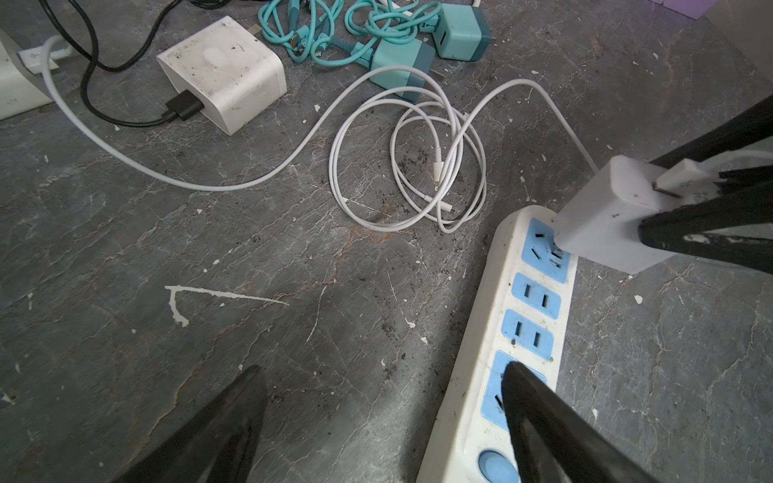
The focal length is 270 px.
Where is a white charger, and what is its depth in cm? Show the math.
Position in the image: (221, 64)
Edges: (195, 95), (262, 42)
Size in the image = √((262 − 195)² + (95 − 42)²) = 85 px
Real size ≈ 5.7 cm
Distance = focal length × real size ÷ size in the image = 270 × 5.7 ÷ 85 = 18.1 cm
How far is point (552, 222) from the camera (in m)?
0.195
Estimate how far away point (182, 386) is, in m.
0.145
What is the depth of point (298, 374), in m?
0.157
